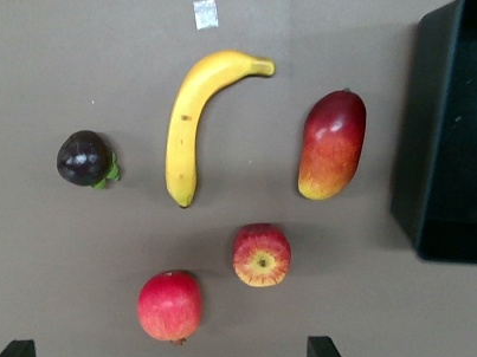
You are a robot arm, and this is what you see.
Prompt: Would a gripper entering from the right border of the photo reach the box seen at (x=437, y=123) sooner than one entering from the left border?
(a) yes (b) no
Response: (a)

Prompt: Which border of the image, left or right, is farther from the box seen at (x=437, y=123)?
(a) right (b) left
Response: (b)

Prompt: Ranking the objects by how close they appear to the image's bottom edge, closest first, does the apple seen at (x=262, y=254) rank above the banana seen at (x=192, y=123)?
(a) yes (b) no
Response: (a)

